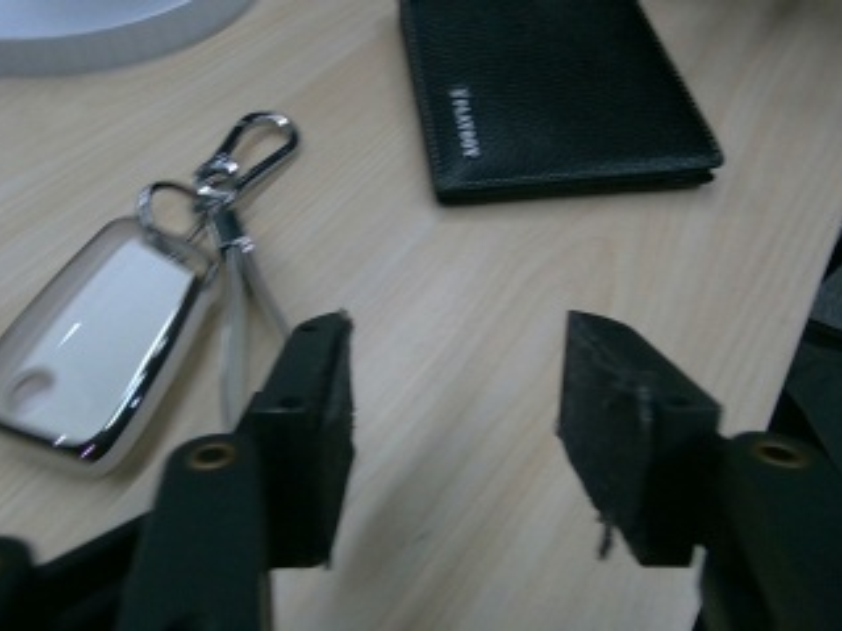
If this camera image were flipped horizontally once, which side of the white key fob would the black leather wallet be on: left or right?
Left.
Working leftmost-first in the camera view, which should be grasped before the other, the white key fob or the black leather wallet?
The white key fob.
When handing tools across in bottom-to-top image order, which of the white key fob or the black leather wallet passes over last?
The black leather wallet.
